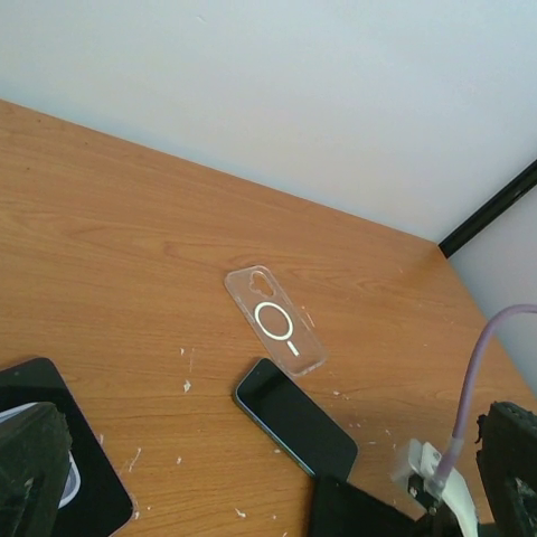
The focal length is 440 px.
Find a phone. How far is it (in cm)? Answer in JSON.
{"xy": [309, 435], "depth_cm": 45.0}
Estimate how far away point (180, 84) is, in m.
0.588
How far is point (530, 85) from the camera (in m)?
0.729
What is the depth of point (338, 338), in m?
0.591
